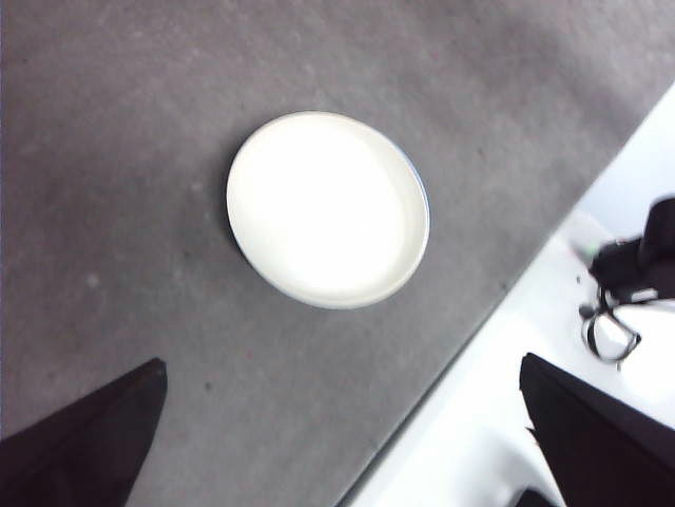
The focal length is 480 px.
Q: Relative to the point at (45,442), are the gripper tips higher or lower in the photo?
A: Higher.
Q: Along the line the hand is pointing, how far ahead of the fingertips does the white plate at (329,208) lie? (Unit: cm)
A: 36.7cm.
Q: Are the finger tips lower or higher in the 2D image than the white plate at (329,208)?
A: Lower.
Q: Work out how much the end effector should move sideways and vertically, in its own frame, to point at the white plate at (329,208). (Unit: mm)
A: 17mm to the left, then 56mm down.
